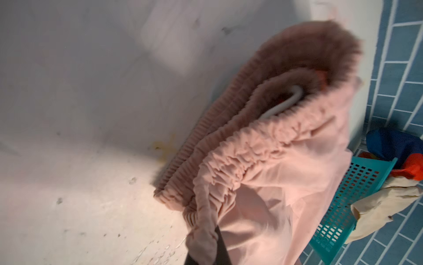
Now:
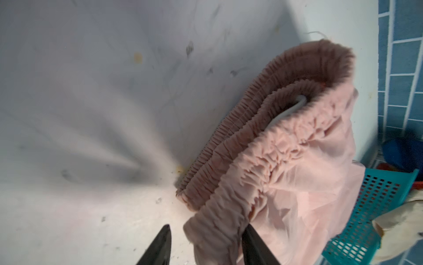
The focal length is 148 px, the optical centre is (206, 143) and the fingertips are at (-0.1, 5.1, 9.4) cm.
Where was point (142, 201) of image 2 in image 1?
[112, 181]
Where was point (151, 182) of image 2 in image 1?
[122, 159]
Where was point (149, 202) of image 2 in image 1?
[120, 182]
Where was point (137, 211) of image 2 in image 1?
[106, 192]
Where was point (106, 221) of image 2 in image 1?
[63, 203]
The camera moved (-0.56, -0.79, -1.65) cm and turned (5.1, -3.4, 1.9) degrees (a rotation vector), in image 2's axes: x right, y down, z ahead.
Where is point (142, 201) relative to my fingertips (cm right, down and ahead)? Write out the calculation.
Match in image 1: (112, 181)
Lens distortion: small
Without the rotation = (112, 181) rotated by (-5.1, 3.4, -1.9) degrees = (123, 197)
Parallax in x = 123 - 142 = -19 px
Pixels from centre = 123 - 206 = -83 px
Depth = (focal length * move right - pixels from centre * move ahead) / parallax = (148 * (-0.56) - (-83) * (-1.65)) / (-19) = (-82.88 - 136.95) / (-19) = -219.83 / (-19) = 11.6 cm
Right of the camera ≈ -4.9 cm
Down from the camera ≈ 4.2 cm
Offset = (right, down, depth) - fingertips = (-4.9, 4.2, 11.6) - (-0.1, 5.1, 9.4) = (-4.8, -0.9, 2.2) cm
Would closing now pinch that exact spot? no
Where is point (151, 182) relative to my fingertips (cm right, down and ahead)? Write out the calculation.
Match in image 1: (122, 159)
Lens distortion: small
Without the rotation = (122, 159) rotated by (-5.1, 3.4, -1.9) degrees = (133, 174)
Parallax in x = 133 - 151 = -18 px
Pixels from centre = 133 - 206 = -73 px
Depth = (focal length * move right - pixels from centre * move ahead) / parallax = (148 * (-0.56) - (-73) * (-1.65)) / (-18) = (-82.88 - 120.45) / (-18) = -203.33 / (-18) = 11.3 cm
Right of the camera ≈ -4.1 cm
Down from the camera ≈ 2.7 cm
Offset = (right, down, depth) - fingertips = (-4.1, 2.7, 11.3) - (-0.1, 5.1, 9.4) = (-4.0, -2.4, 1.9) cm
Would closing now pinch that exact spot? no
